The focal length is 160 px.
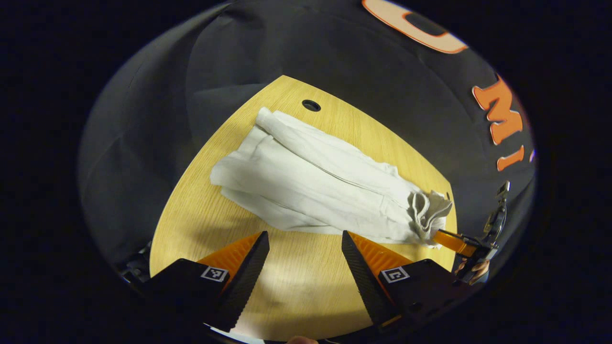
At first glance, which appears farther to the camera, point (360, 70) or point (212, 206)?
point (360, 70)

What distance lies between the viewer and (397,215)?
12.08 inches

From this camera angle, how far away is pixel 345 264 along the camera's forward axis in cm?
20.4

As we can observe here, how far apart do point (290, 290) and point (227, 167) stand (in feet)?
0.719

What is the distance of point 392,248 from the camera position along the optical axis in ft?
0.858

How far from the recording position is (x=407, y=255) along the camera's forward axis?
26.8cm

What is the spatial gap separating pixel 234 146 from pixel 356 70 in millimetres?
428

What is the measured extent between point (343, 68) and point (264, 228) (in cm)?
51.3

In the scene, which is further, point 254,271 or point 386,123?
point 386,123

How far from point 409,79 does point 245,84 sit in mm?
518

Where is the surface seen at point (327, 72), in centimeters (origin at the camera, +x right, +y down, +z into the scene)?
(7.2, -37.7, 38.9)

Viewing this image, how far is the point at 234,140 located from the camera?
0.234 metres

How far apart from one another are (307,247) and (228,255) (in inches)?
5.24

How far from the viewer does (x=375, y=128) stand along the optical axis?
0.481 metres

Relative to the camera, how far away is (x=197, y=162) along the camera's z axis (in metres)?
0.188

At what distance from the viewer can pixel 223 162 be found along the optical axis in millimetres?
200

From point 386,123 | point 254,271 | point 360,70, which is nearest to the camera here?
point 254,271

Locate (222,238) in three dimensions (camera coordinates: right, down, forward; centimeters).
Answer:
(-10.4, 9.1, 15.6)

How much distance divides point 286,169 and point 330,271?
0.200 meters

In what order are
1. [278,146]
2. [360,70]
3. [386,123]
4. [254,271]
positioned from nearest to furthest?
[254,271], [278,146], [360,70], [386,123]

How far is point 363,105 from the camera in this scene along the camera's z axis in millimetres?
473

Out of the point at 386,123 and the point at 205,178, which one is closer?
the point at 205,178

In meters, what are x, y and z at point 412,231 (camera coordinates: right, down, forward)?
(0.276, 0.166, 0.295)
